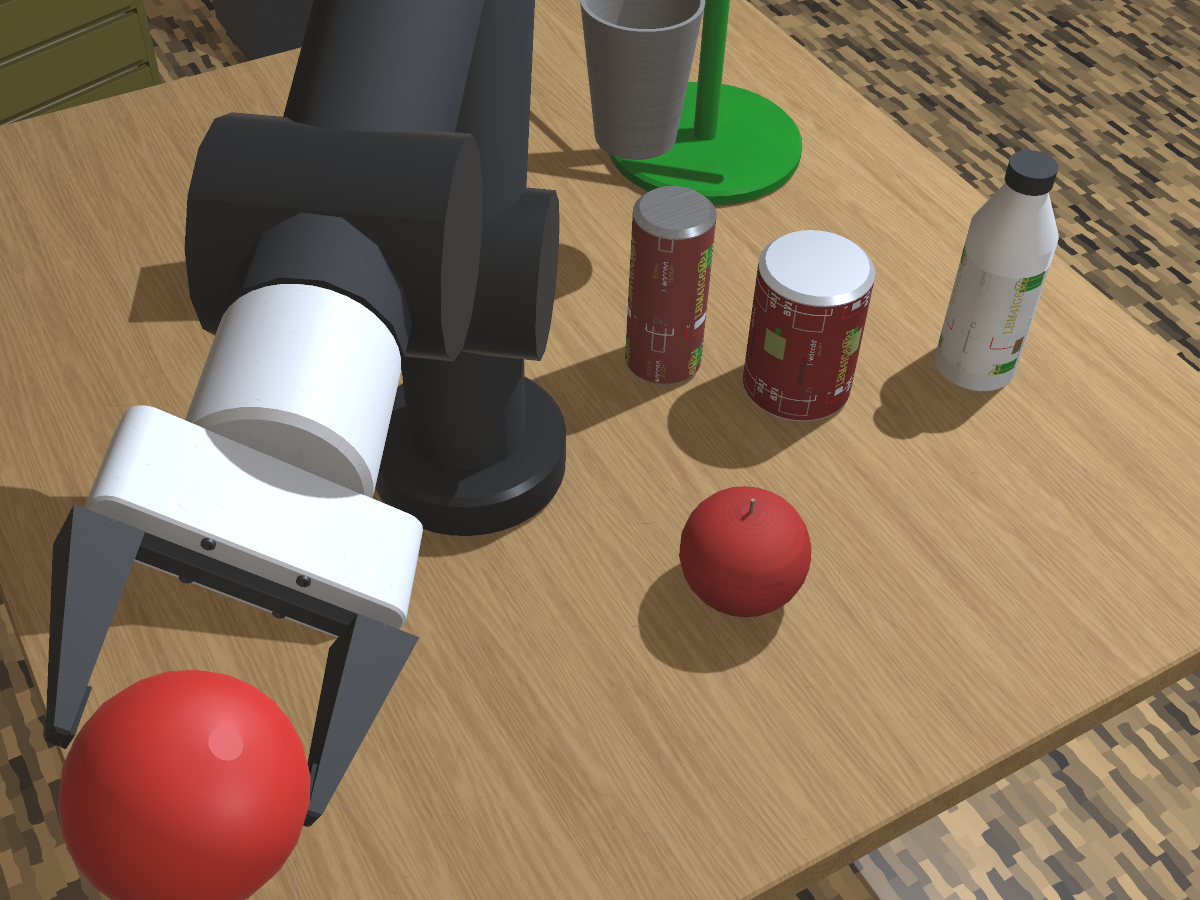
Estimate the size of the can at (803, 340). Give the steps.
True size ≈ 12.5 cm
Opposite edges: (791, 419), (822, 231)
Size in the image = sqrt((822 - 791)^2 + (419 - 231)^2) = 191 px
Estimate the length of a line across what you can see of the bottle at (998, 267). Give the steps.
True size ≈ 5.5 cm
Opposite edges: (961, 256), (1043, 282)
Size in the image = sqrt((1043 - 961)^2 + (282 - 256)^2) = 86 px
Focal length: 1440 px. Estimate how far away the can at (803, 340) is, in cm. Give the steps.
Distance from the camera = focal length * true size / size in the image = 1440 * 12.5 / 191 = 94.2 cm
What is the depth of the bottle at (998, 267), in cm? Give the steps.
Distance from the camera = focal length * true size / size in the image = 1440 * 5.5 / 86 = 92.1 cm
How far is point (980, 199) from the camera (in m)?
1.146
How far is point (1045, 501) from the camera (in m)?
0.926
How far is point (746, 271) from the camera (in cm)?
107.7
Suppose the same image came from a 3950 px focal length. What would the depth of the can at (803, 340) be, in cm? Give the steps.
Distance from the camera = focal length * true size / size in the image = 3950 * 12.5 / 191 = 258.5 cm
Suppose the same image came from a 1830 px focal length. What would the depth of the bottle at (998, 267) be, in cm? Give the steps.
Distance from the camera = focal length * true size / size in the image = 1830 * 5.5 / 86 = 117.0 cm
